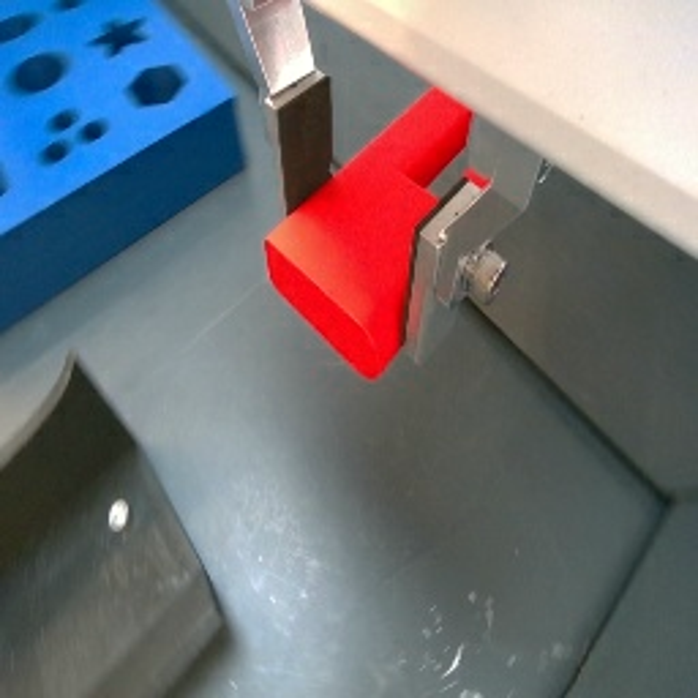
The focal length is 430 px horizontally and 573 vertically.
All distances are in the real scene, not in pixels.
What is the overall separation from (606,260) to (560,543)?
0.395ft

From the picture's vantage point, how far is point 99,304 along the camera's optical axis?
0.971ft

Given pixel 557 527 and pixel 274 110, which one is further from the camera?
pixel 557 527

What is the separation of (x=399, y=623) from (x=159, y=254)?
24.8 centimetres

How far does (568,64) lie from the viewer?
0.062 meters

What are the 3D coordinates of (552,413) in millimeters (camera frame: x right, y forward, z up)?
(129, 258, -29)

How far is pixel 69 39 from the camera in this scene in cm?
34.6

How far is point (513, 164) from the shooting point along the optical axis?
0.101 meters

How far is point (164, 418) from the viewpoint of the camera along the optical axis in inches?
10.22

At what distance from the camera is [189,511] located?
0.774 feet

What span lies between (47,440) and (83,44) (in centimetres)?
27.1

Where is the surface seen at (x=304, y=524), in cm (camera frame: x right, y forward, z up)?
(-2.0, 23.2, -7.2)

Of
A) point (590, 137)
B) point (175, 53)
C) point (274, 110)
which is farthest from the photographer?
point (175, 53)

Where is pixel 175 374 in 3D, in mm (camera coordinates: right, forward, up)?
(-106, 272, -12)

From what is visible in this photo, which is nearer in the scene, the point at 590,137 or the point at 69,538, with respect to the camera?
the point at 590,137

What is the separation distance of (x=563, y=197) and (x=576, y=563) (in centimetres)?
15.4

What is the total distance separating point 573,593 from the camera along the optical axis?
0.216 metres

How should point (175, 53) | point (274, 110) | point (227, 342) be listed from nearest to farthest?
point (274, 110) < point (227, 342) < point (175, 53)

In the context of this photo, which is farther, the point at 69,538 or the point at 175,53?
the point at 175,53

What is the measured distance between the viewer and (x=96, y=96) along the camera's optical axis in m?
0.313

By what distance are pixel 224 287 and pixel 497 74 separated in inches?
10.10

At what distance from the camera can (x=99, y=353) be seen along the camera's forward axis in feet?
0.916

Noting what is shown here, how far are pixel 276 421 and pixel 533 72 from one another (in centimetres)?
21.5
